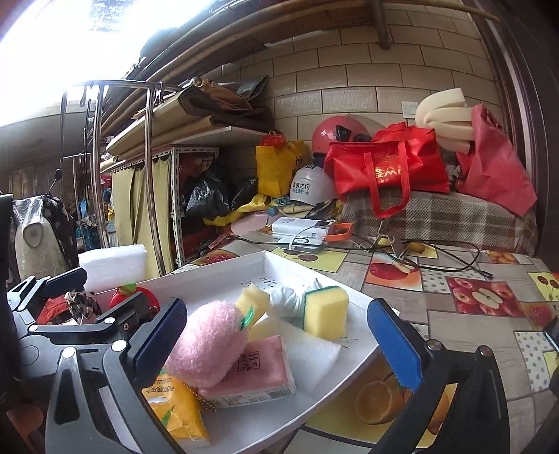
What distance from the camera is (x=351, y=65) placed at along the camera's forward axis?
75.8 cm

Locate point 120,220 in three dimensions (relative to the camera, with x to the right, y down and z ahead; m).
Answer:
(-1.206, -0.122, 1.332)

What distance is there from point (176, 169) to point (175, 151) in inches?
3.47

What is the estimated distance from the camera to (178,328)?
93 millimetres

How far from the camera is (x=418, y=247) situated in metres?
0.44

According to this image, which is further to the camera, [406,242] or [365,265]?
[406,242]

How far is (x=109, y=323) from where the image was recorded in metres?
0.09

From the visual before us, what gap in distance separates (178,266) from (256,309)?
3.209 feet

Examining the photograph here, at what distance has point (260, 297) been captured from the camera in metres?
0.20

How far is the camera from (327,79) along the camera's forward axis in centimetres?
84.4

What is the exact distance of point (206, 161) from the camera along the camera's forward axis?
1.06 meters

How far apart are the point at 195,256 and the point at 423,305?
1.05 metres

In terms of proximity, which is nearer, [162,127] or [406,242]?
[406,242]

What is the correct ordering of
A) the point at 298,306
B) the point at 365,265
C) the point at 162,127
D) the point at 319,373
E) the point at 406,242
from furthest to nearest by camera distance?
the point at 162,127 > the point at 406,242 > the point at 365,265 > the point at 298,306 > the point at 319,373

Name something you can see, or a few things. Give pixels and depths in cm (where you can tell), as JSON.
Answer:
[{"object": "yellow sponge", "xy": [324, 310], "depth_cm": 18.9}, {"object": "tray", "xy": [360, 297], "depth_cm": 22.5}, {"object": "fruit-patterned tablecloth", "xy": [471, 307]}, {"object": "pink packet", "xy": [262, 370], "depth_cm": 13.3}, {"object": "pink plush ball", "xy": [206, 342], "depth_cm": 12.1}]

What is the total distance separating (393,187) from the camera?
0.55m

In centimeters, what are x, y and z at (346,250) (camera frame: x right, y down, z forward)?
(15.3, 3.0, 46.1)

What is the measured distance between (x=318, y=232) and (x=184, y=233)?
2.502 ft
